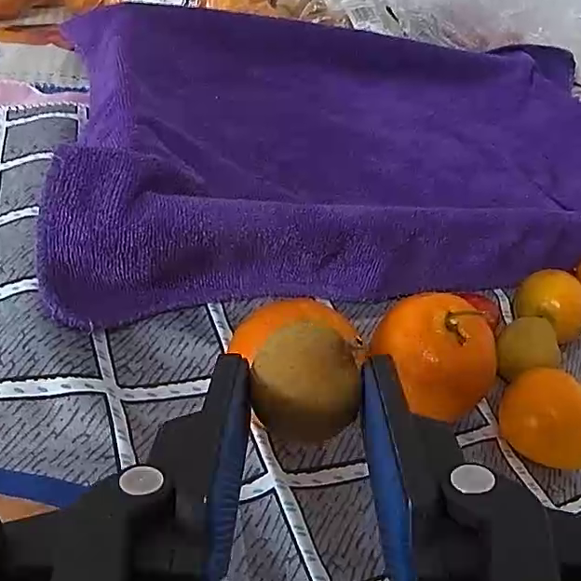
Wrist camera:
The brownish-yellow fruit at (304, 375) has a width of 2.2 centimeters.
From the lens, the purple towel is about 26.9 centimeters away.
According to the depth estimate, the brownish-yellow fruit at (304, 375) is 11.0 centimeters from the camera.
